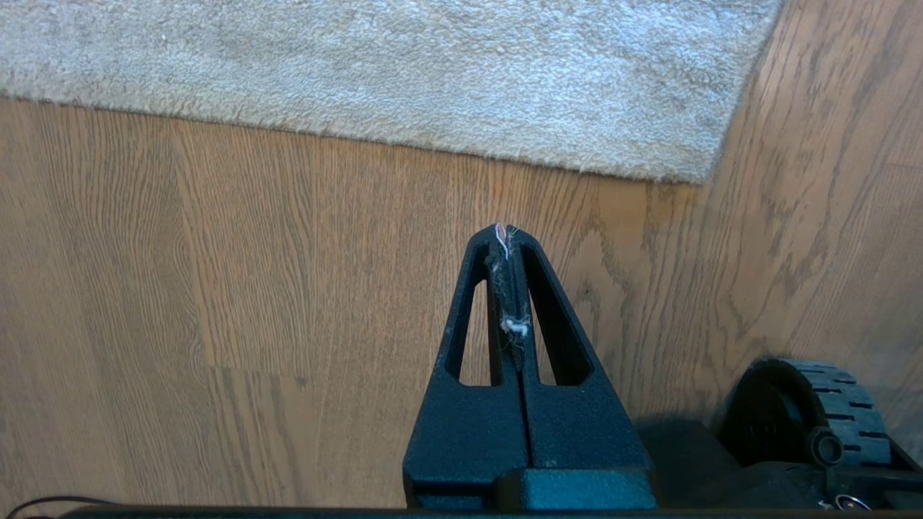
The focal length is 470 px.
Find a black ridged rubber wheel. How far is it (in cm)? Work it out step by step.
Pixel: (796, 395)
Edges: (728, 412), (878, 413)
Apparent span = √((878 - 728)² + (413 - 412)²) = 150 px
Physical span ≈ 14.2 cm
Distance = focal length × physical span / apparent span = 470 × 14.2 / 150 = 44.5 cm
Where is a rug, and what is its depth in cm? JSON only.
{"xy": [585, 85], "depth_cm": 38.3}
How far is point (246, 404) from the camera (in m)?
0.57
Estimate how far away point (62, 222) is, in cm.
48.1
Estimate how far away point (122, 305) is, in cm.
52.3
